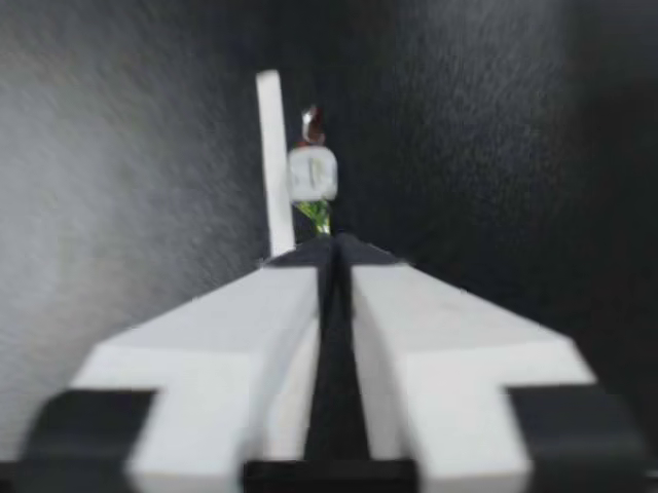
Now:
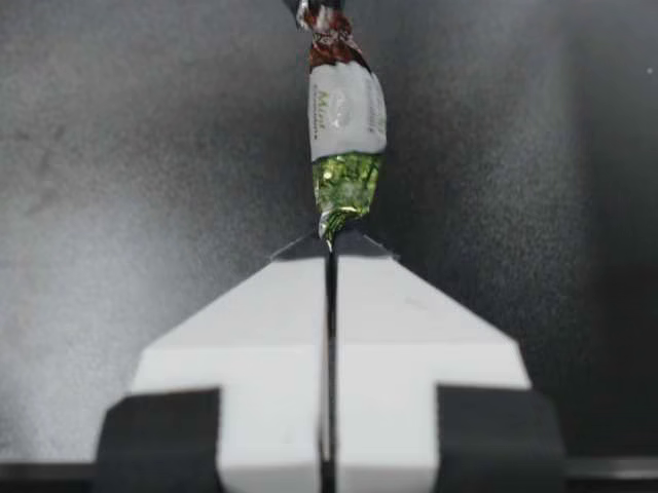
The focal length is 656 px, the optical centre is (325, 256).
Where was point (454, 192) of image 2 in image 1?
[395, 24]
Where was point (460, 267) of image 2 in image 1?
[403, 123]
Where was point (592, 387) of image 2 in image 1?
[571, 271]
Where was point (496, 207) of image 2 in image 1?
[449, 42]
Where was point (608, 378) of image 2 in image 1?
[591, 258]
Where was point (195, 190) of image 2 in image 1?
[51, 35]
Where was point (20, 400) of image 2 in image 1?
out of view
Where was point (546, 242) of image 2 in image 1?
[515, 86]
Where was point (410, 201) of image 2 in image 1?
[337, 38]
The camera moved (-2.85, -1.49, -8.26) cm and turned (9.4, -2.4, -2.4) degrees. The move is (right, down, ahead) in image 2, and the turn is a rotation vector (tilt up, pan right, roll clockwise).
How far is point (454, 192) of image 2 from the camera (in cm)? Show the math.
In image 1: (395, 24)
Lens distortion: small
Without the rotation = (395, 24) rotated by (-9.4, 2.4, 2.4) degrees = (427, 142)
Shift in y = 142 − 192 = -50 px
Pixels from centre = 142 − 256 = -114 px
Depth = (focal length × move down − pixels from centre × move ahead) / shift = (656 × (-1.49) − (-114) × (-8.26)) / (-50) = (-977.44 − 941.64) / (-50) = -1919.08 / (-50) = 38.4 cm
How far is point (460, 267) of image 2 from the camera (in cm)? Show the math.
In image 1: (403, 123)
Lens distortion: small
Without the rotation = (403, 123) rotated by (-9.4, 2.4, 2.4) degrees = (433, 236)
Shift in y = 236 − 267 = -31 px
Pixels from centre = 236 − 256 = -20 px
Depth = (focal length × move down − pixels from centre × move ahead) / shift = (656 × (-1.49) − (-20) × (-8.26)) / (-31) = (-977.44 − 165.2) / (-31) = -1142.64 / (-31) = 36.9 cm
